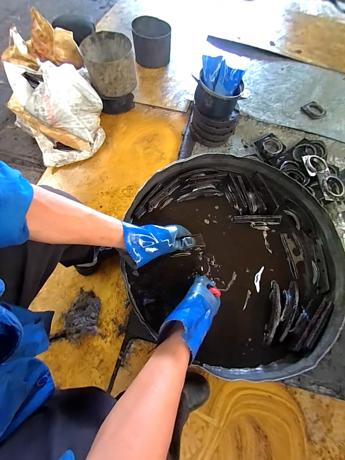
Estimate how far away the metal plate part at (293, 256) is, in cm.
53.8
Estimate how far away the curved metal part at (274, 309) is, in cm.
46.9
